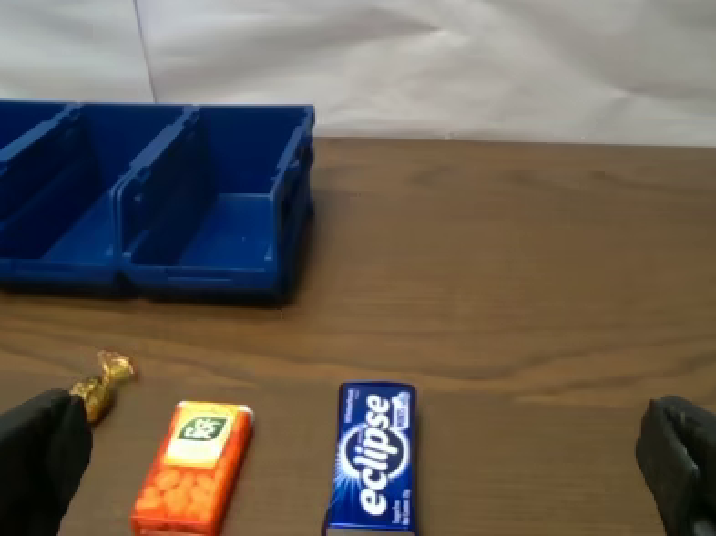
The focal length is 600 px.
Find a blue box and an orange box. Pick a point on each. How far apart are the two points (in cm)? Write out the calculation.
Blue box: pixel (374, 487), depth ≈ 24.9 cm
Orange box: pixel (186, 489), depth ≈ 25.8 cm
Gap across the image ≈ 8.1 cm
Depth gap = 25.8 - 24.9 = 0.9 cm
Total distance = √(gap across the image² + depth gap²) = √(8.1² + 0.9²) = 8.1 cm
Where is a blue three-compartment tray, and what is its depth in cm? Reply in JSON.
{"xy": [26, 192], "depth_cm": 41.7}
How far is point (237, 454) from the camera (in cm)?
27.8
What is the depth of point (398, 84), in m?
0.596
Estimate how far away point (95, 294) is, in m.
0.400
